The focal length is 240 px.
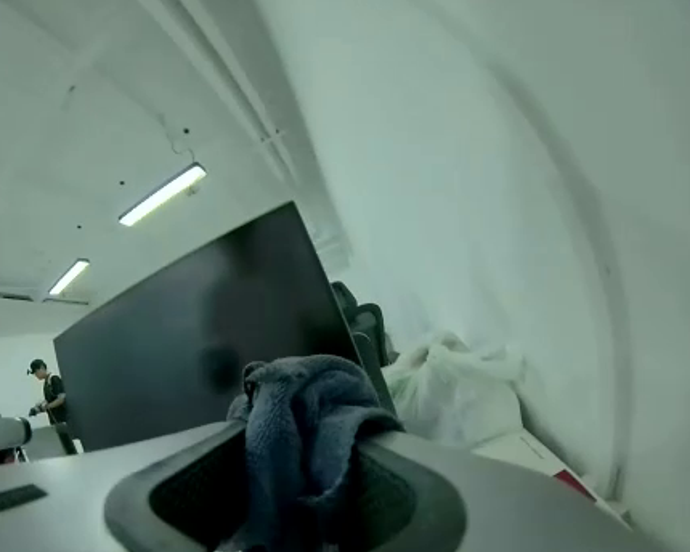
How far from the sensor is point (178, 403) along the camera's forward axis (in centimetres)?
27.8

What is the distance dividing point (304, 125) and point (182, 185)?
4.855ft

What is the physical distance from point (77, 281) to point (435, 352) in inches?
222.95

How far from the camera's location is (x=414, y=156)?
503mm

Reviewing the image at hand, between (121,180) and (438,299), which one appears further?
(121,180)

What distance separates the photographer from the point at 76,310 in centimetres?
303.0

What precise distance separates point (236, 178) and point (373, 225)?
8.689 feet

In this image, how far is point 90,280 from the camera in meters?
3.09

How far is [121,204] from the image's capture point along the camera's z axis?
2.33 metres

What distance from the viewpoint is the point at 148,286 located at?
0.31 m

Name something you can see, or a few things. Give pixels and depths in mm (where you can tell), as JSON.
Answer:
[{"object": "monitor", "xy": [202, 339], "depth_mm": 296}, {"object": "cloth", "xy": [294, 483]}]

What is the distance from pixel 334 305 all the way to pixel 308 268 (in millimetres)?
59

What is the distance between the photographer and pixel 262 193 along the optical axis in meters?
3.46

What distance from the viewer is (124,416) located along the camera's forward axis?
26.7cm

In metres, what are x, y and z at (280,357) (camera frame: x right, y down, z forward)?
(-0.082, 0.105, 0.294)

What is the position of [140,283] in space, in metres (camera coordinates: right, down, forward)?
(-0.331, 0.005, 0.308)

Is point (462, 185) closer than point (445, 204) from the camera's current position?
Yes

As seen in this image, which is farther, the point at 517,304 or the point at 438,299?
the point at 438,299
